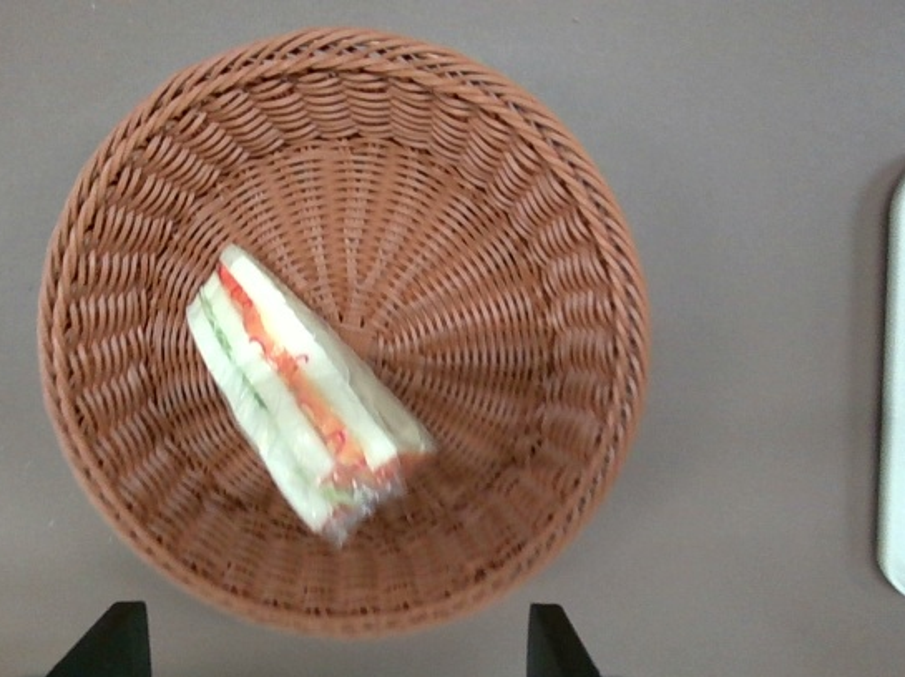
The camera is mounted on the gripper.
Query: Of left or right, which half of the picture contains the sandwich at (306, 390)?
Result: left
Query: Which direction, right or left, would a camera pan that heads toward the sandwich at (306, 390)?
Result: left
